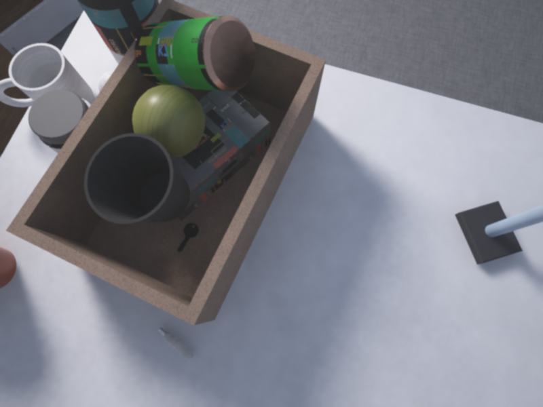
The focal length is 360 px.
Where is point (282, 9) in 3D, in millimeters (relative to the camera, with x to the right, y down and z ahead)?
(40, -732, 1363)

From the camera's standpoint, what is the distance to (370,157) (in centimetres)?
48.7

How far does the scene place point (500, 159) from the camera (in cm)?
48.7

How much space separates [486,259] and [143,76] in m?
0.461

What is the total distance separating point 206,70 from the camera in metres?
0.324

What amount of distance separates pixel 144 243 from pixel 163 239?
23mm

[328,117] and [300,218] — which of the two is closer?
[300,218]

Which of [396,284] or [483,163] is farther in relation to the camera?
[483,163]

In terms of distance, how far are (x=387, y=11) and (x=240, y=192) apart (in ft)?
4.055

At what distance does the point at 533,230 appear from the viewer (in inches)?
18.10

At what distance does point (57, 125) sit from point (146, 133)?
11.1cm

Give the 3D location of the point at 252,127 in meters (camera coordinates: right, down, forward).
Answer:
(-0.023, -0.091, 0.433)

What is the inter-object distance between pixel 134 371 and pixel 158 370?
0.028 metres

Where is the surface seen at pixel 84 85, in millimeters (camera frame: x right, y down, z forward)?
(-253, -160, 488)

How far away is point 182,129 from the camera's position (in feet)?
1.195

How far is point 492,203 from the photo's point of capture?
0.454 metres

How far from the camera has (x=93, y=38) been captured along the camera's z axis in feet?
1.772

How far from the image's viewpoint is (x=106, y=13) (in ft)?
1.353

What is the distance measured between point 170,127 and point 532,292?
46.3 cm

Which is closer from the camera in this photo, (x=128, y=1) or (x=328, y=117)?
(x=128, y=1)

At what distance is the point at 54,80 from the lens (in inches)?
17.08
